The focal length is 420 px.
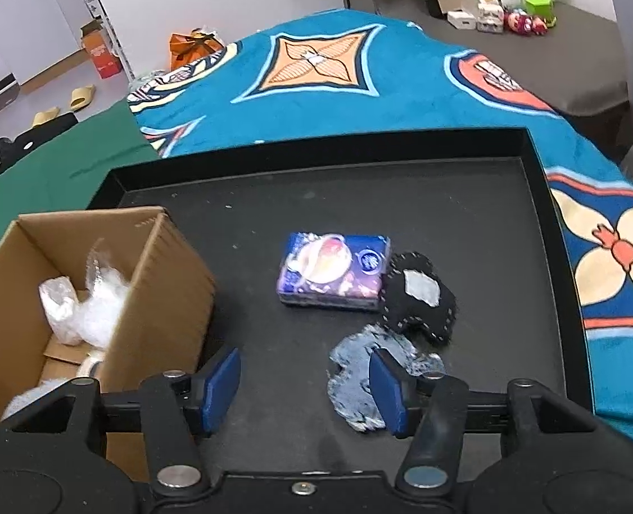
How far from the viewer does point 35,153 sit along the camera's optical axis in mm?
509

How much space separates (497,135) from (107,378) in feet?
0.980

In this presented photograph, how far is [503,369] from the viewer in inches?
8.47

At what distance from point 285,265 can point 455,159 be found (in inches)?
6.26

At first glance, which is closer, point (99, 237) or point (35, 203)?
point (99, 237)

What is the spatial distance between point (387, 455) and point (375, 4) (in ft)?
2.144

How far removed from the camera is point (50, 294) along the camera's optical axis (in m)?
0.247

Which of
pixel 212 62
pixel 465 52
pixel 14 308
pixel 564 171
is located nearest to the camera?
pixel 14 308

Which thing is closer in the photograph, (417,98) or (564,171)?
(564,171)

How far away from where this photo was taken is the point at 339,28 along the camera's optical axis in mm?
514

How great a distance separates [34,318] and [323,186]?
0.803 ft

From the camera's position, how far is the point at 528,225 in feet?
0.866

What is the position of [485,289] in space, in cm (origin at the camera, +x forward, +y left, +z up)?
(24.6, -10.5, -2.0)

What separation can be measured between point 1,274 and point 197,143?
24.8cm

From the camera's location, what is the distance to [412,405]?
3.51 inches

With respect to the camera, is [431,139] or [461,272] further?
[431,139]

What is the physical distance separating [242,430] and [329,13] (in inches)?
22.91

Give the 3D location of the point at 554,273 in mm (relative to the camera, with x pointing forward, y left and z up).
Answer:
(233, -149, -11)

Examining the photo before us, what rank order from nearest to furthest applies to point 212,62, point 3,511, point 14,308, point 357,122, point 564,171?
point 3,511 → point 14,308 → point 564,171 → point 357,122 → point 212,62

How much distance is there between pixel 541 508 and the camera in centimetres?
4.5

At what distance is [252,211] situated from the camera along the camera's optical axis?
0.326 metres

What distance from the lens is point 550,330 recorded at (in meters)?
0.221

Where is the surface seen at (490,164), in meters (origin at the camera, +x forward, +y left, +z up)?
(0.301, -0.135, 0.072)
